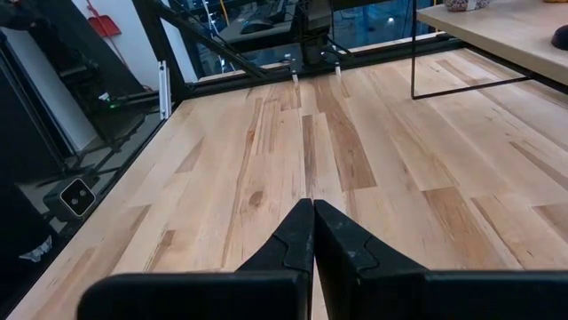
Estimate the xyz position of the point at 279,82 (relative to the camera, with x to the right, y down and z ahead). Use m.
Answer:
(-0.027, -0.202, 0.741)

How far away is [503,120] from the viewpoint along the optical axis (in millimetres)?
412

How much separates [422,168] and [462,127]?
11.8cm

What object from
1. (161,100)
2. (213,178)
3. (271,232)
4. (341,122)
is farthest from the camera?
(161,100)

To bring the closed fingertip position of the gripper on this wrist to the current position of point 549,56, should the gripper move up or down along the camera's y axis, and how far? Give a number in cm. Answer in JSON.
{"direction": "up", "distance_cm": 9.7}

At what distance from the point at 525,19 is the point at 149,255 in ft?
1.600

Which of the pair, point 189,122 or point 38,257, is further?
point 189,122

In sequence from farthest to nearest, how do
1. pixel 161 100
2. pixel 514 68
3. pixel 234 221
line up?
pixel 161 100
pixel 514 68
pixel 234 221

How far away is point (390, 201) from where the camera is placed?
12.85 inches

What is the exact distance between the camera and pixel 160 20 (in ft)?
2.217

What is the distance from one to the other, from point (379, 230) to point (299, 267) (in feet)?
0.848

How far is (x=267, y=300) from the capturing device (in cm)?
3.5

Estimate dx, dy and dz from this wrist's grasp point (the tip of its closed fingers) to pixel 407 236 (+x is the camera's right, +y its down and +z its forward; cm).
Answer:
(10.6, 5.6, 17.5)

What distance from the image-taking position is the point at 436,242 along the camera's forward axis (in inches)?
10.71

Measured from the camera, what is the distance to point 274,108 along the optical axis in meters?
0.611

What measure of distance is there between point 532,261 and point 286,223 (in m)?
0.266

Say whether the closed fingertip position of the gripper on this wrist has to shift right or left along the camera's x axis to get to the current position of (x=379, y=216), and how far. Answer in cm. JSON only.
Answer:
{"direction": "right", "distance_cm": 8.7}

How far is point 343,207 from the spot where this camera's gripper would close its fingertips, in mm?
233

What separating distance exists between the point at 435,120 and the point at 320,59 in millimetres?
368

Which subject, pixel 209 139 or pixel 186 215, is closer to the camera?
pixel 186 215

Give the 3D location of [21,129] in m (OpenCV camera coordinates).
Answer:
(-2.068, -0.243, 2.200)

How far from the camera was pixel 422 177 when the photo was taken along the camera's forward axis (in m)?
0.348

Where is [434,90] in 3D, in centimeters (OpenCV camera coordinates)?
(27.1, -13.2, 53.5)

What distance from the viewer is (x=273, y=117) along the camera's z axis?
57.0cm

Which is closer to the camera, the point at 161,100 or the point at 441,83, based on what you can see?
the point at 441,83

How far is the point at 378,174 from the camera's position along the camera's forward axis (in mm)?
369

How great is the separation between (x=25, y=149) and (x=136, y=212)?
102.10 inches
